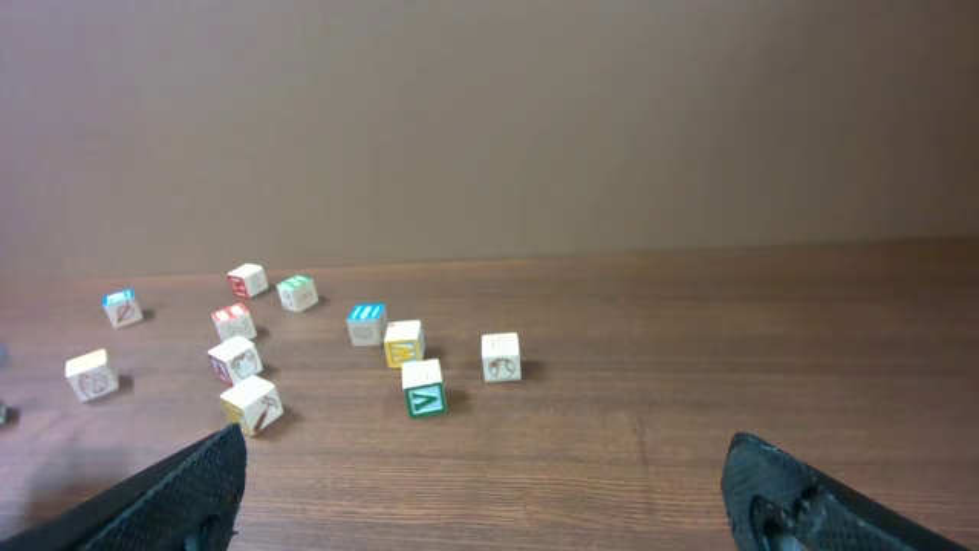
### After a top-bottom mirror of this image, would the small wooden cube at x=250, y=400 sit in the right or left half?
Left.

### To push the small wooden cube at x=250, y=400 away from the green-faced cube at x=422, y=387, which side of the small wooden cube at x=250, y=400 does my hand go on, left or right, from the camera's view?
Right.

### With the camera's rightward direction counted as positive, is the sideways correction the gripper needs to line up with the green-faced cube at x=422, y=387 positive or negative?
Negative.

